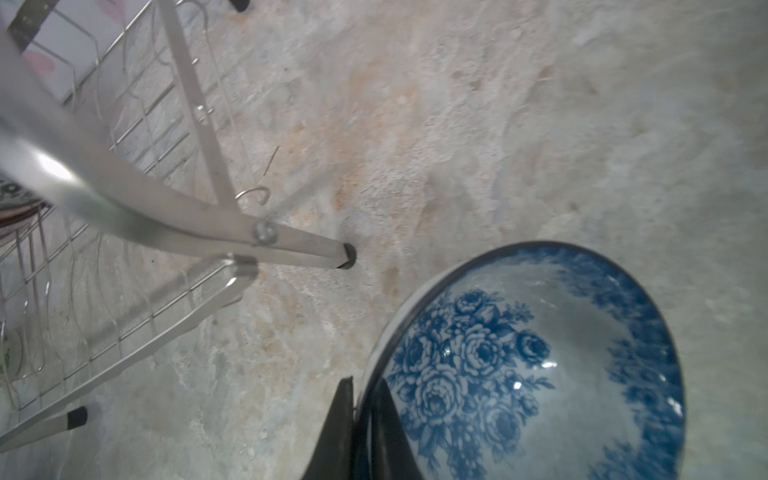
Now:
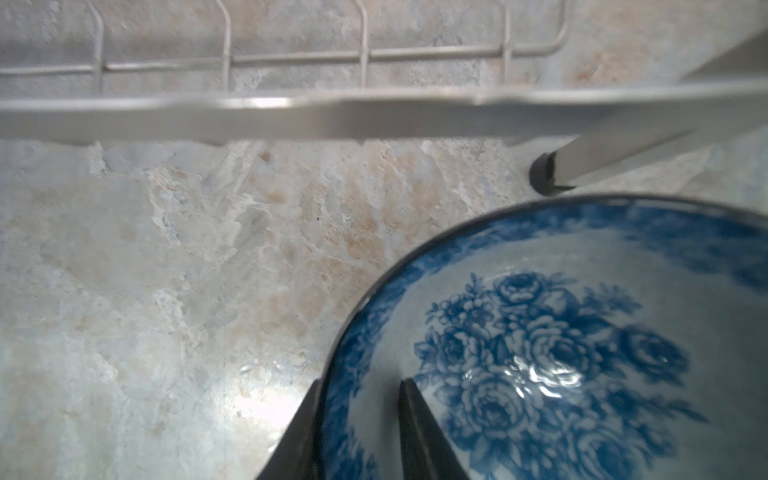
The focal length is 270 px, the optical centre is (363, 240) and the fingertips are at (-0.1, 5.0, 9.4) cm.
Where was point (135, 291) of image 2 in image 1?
[182, 427]
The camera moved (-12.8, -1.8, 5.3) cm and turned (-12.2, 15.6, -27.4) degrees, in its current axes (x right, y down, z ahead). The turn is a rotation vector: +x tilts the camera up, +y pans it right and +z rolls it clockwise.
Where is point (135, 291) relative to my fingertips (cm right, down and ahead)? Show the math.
In image 1: (182, 427)
Lens distortion: small
With the camera's turn undone = (182, 427) rotated by (12.2, -15.6, 27.4) degrees = (2, 257)
Parallax in x = 2 - 135 = -133 px
Pixels from centre = 2 - 363 = -361 px
Depth = (focal length * move right - pixels from centre * move ahead) / parallax = (270 * (-12.8) - (-361) * 5.3) / (-133) = (-3456 - (-1913.3)) / (-133) = -1542.7 / (-133) = 11.6 cm
Right of the camera = (x - centre x) * depth / focal length = (135 - 363) * 11.6 / 270 = -9.8 cm
Down from the camera = (y - centre y) * depth / focal length = (291 - 240) * 11.6 / 270 = 2.2 cm
From the fingertips = (right, down, depth) - fingertips = (-9.8, 2.2, 11.6) - (-0.1, 5.0, 9.4) = (-9.7, -2.8, 2.2) cm
If I closed now, would that point be between the fingertips? no
